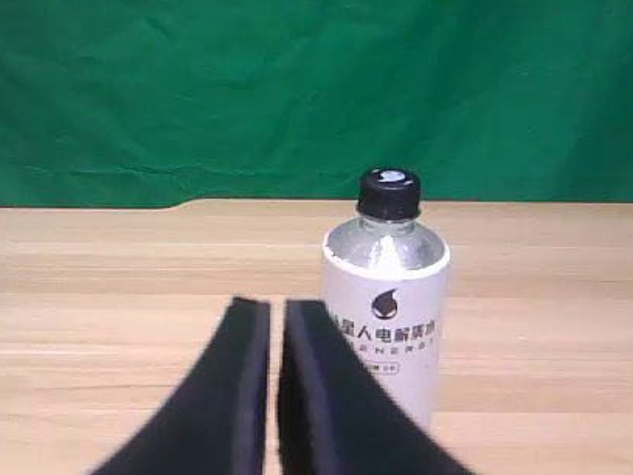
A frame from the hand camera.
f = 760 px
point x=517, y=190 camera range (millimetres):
1046
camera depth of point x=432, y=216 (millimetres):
783
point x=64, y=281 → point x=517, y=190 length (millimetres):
639
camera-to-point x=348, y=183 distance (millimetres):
1046
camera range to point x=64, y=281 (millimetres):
641
